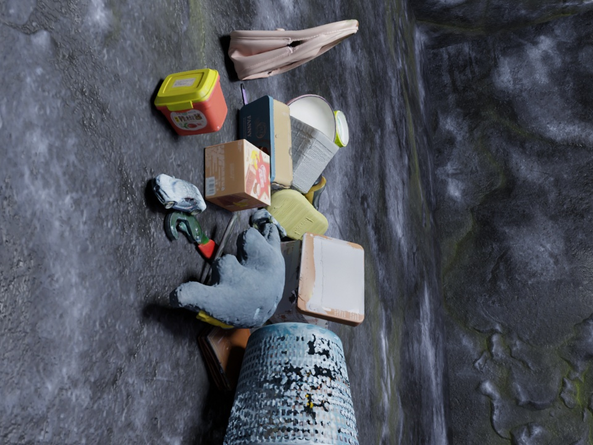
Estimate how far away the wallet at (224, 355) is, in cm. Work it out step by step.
Endpoints: (224, 329), (224, 391)
Physical size ≈ 10.0 cm
Size in pixels = 391 − 329 = 62 px
Focal length ≈ 570 px
Depth = focal length × physical size ÷ size in pixels = 570 × 10.0 ÷ 62 = 91.9 cm
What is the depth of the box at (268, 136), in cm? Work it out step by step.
Endpoints: (268, 95), (273, 189)
Physical size ≈ 17.3 cm
Size in pixels = √((273 − 268)² + (189 − 95)²) = 94 px
Depth = focal length × physical size ÷ size in pixels = 570 × 17.3 ÷ 94 = 104.9 cm
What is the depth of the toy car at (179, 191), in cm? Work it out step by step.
Endpoints: (152, 187), (206, 205)
Physical size ≈ 8.2 cm
Size in pixels = √((206 − 152)² + (205 − 187)²) = 57 px
Depth = focal length × physical size ÷ size in pixels = 570 × 8.2 ÷ 57 = 82.0 cm
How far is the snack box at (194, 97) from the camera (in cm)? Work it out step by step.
Endpoints: (153, 103), (226, 103)
Physical size ≈ 10.9 cm
Size in pixels = 226 − 153 = 73 px
Depth = focal length × physical size ÷ size in pixels = 570 × 10.9 ÷ 73 = 85.1 cm
